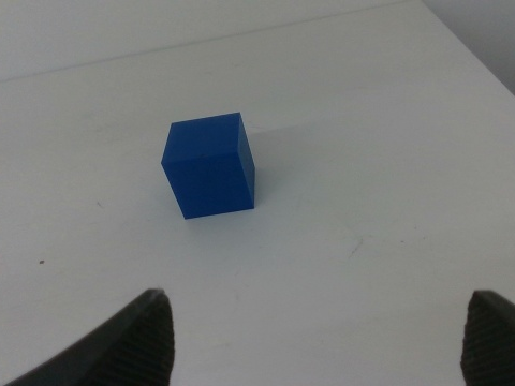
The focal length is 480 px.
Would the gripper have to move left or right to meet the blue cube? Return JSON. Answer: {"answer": "left"}
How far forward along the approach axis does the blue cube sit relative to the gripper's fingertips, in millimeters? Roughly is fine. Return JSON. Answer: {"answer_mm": 201}
